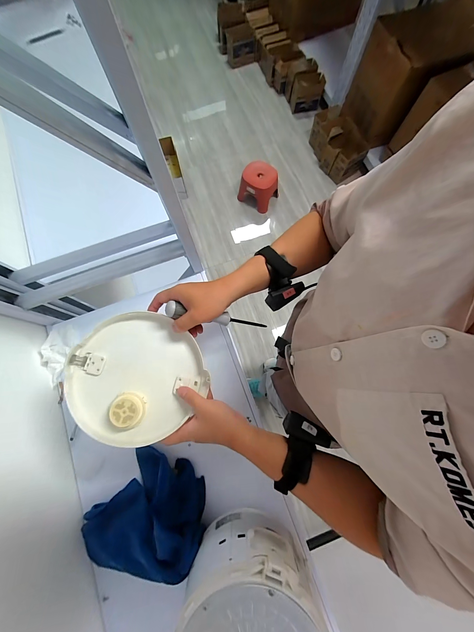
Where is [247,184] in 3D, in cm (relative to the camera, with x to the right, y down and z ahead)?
(6.8, -85.3, 160.0)

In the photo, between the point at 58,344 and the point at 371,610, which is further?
the point at 371,610

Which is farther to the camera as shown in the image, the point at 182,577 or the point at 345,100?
the point at 345,100

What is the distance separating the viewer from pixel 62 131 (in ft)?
0.810

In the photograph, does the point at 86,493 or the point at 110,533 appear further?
the point at 86,493

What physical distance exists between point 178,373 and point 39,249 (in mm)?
520

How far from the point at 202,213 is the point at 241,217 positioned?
0.333m

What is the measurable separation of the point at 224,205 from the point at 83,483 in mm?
1793

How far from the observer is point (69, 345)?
22.51 inches

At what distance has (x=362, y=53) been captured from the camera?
1.453 m

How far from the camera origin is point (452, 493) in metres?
0.187

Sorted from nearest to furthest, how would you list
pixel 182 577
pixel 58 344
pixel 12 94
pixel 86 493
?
pixel 12 94
pixel 182 577
pixel 86 493
pixel 58 344

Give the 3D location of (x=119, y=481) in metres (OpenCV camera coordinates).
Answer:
(-0.241, 0.338, 0.505)

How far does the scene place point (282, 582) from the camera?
0.314 meters

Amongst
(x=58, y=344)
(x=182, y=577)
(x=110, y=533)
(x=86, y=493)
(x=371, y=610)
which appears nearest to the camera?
(x=182, y=577)

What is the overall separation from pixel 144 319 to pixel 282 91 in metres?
2.351

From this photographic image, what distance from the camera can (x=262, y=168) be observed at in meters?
1.619

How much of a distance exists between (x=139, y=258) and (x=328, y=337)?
0.420 m

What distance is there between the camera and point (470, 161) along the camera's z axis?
0.206 meters

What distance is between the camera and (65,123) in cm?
24.9

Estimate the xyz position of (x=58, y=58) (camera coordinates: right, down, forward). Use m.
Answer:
(-0.733, -1.059, 1.012)

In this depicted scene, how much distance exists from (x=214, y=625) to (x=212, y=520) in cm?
17.1

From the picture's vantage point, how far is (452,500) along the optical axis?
7.43 inches
